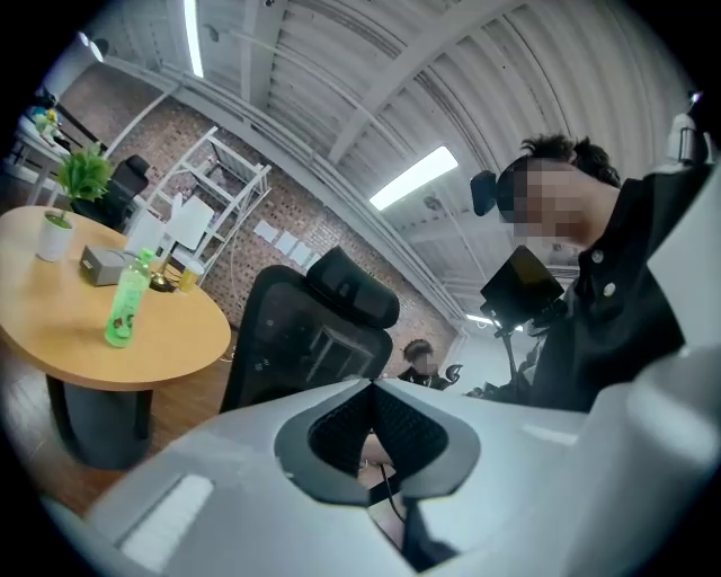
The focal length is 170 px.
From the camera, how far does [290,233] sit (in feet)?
7.741

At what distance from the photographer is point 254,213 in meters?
2.084

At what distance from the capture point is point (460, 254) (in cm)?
262.6

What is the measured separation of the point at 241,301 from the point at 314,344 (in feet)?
7.722

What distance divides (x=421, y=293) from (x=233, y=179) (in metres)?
4.025

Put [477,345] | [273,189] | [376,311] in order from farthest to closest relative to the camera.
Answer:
1. [477,345]
2. [273,189]
3. [376,311]

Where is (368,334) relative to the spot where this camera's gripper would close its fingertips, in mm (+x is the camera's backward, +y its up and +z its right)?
(-481, -92, 4)

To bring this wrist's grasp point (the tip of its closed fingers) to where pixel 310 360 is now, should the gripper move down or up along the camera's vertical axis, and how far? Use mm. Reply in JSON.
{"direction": "down", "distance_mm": 136}

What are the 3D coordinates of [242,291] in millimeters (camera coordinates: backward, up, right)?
(-2136, 27, -1760)

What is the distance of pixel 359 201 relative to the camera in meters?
2.429

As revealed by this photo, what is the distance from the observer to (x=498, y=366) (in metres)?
3.229

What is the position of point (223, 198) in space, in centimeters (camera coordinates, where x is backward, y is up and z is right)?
(-175.1, 129.0, -193.7)

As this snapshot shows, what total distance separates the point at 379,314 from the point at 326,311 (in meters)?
0.186

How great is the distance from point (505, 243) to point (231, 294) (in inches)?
153.04

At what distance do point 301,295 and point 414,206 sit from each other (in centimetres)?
253.9

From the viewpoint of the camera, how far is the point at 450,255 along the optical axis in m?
2.819

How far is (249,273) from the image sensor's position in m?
2.156

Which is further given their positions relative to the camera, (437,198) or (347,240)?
(347,240)

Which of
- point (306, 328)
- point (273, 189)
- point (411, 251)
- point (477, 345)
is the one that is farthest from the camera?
point (477, 345)

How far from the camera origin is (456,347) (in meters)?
4.330

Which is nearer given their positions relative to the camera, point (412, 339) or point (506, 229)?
point (506, 229)

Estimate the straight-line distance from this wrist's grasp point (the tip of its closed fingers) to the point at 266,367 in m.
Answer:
0.376

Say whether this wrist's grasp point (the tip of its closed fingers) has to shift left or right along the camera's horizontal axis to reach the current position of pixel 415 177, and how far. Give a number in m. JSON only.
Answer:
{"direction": "right", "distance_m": 0.430}

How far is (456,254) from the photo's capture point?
2.690 meters

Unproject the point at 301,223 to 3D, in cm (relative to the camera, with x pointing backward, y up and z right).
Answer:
(-241.8, 106.9, -98.6)

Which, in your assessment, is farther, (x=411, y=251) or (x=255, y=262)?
(x=411, y=251)

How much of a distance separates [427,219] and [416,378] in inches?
89.66
